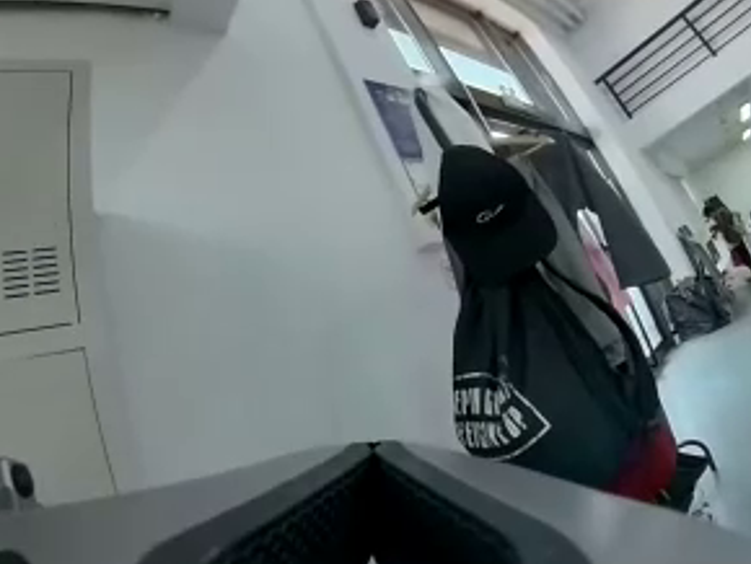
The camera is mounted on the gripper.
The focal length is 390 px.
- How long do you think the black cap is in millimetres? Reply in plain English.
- Measured along its longest side, the black cap is about 249 millimeters.
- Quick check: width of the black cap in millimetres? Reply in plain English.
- The span of the black cap from edge to edge is 159 millimeters.
